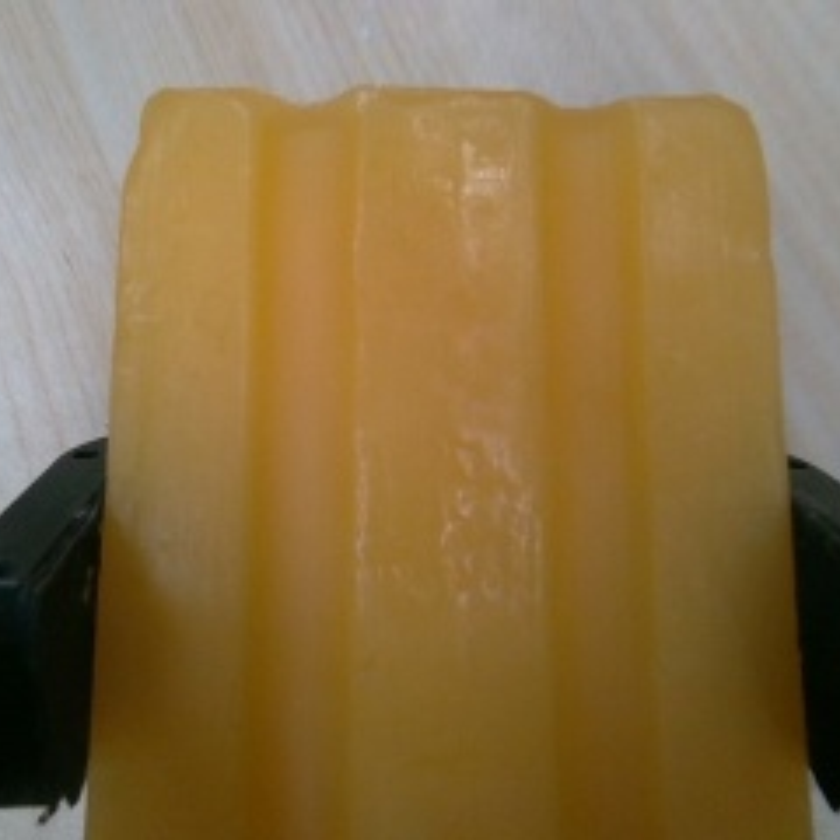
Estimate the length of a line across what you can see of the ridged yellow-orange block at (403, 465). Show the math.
Real size ≈ 6.7 cm
Opposite edges: (113, 465), (782, 465)
Size in the image = 782 - 113 = 669 px
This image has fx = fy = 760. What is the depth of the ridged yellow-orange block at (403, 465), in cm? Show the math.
Distance from the camera = focal length · real size / size in the image = 760 · 6.7 / 669 = 7.6 cm
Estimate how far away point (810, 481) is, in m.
0.080
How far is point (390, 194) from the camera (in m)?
0.078
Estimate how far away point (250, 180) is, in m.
0.080
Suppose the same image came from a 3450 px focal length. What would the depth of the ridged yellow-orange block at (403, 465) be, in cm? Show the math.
Distance from the camera = focal length · real size / size in the image = 3450 · 6.7 / 669 = 34.6 cm
